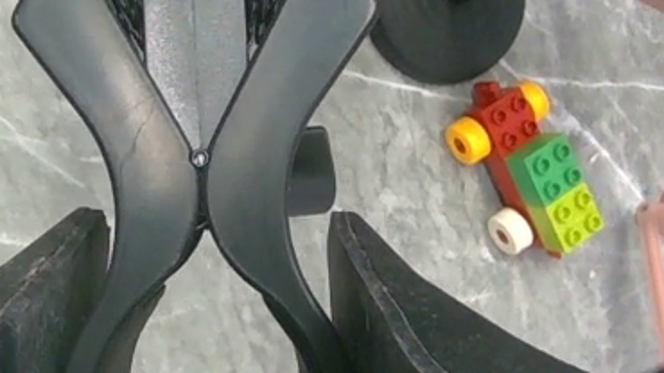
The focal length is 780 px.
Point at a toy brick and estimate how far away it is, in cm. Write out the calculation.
Location: (546, 164)
Edge pixels: (518, 186), (574, 153)
Size in the image = sqrt((574 - 518)^2 + (186 - 153)^2) = 65 px
True size: about 3.7 cm
Depth = focal length * true size / size in the image = 780 * 3.7 / 65 = 44.4 cm
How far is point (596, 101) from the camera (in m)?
0.518
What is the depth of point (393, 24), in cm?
45.5
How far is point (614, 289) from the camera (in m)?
0.523
